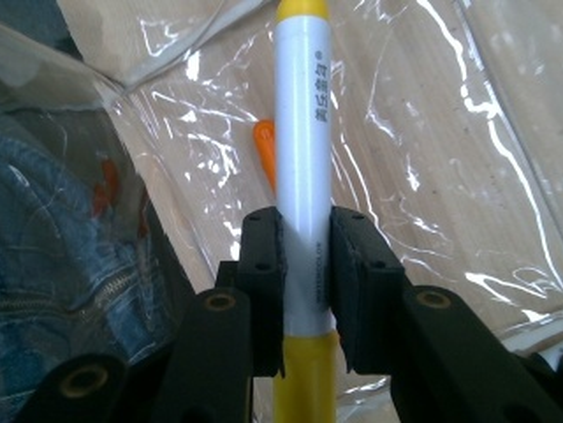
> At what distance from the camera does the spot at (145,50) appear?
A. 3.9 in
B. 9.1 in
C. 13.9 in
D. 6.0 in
B
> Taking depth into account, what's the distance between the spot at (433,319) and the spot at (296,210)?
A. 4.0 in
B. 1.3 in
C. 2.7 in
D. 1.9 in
D
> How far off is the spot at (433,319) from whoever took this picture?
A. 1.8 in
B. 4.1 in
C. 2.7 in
C
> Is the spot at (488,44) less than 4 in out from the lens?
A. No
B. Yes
A
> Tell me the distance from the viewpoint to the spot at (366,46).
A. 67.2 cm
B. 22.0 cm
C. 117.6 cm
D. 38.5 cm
B
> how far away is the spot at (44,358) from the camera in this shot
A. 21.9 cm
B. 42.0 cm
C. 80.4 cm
A
